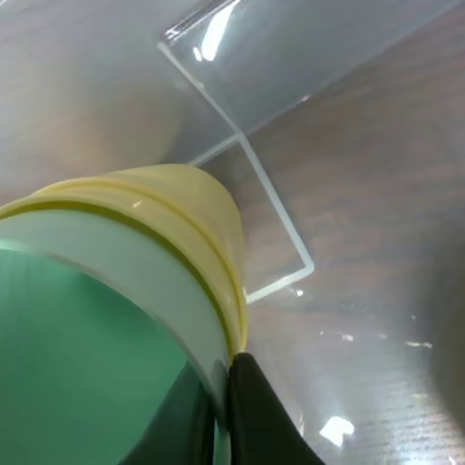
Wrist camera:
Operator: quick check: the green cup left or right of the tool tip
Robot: Confirmed: left.
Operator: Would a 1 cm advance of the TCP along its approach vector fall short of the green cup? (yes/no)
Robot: yes
